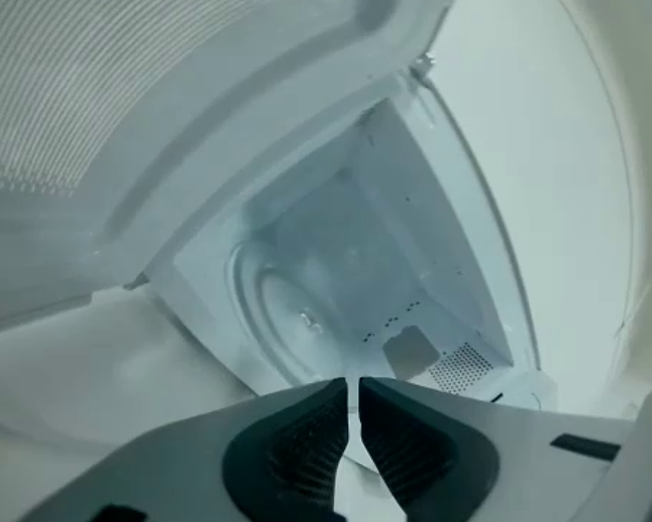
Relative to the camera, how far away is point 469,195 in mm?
130

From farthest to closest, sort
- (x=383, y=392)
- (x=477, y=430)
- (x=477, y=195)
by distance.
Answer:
(x=477, y=195), (x=383, y=392), (x=477, y=430)

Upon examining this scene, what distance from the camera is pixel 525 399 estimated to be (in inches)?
6.13

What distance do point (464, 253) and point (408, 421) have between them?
142mm

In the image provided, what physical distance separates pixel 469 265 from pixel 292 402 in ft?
0.556

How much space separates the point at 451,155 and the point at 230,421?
183 mm

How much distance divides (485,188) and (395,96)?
0.087 m

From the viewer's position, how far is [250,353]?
0.181 m

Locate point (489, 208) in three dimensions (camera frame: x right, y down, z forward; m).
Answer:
(0.117, -0.040, 0.132)

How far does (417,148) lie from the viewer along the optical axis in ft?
0.416

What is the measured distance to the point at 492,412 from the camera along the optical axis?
0.054m

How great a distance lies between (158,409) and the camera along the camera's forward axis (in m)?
0.111

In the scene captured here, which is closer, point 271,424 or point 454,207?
point 271,424

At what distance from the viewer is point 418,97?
0.115 m

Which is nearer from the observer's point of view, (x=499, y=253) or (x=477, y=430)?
(x=477, y=430)

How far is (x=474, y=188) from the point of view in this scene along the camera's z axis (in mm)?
128

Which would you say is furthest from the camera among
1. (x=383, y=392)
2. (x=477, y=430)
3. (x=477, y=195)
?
(x=477, y=195)

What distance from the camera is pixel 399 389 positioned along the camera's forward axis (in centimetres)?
8.2

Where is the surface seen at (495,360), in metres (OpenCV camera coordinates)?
(0.186, 0.109, 0.186)

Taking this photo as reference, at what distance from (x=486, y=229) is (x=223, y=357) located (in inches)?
9.48

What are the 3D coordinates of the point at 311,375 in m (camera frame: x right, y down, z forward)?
(-0.018, 0.127, 0.225)

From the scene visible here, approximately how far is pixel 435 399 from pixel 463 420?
0.016 m
